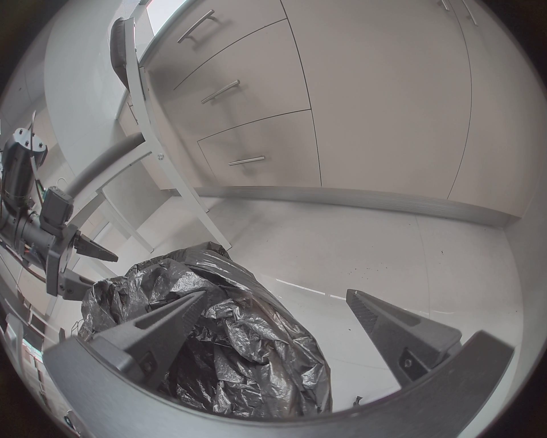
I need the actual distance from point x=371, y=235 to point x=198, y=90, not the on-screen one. roughly 70.3 cm
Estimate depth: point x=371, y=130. That's 26.3 cm.
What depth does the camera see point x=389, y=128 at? 24.0 cm, roughly.
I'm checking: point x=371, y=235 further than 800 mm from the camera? nope
